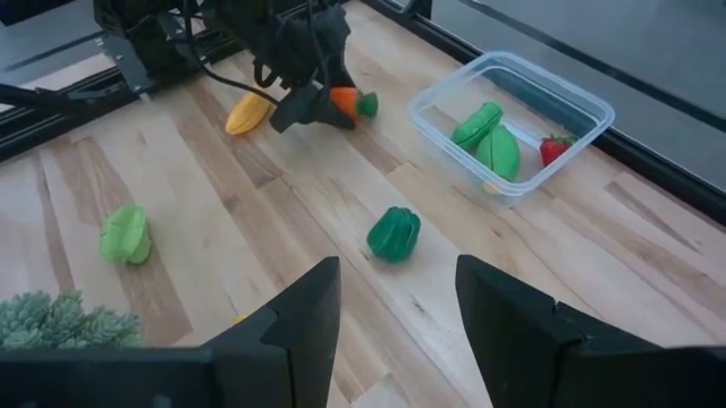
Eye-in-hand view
Scanning sideways across the image, starting from which edge, left or right, would the green pea pod at [497, 151] turn up sooner? Right
From the wrist camera's view, on which side of the gripper, left or right, could another object sit while sharing the green pea pod at [497, 151]'s side? Right
If you read the photo like a line of Hebrew text, does the red strawberry at [550, 142] come before or after the middle? Before
Which way should I slide the picture under the crop box to centre the red strawberry at [550, 142], left or right? Left
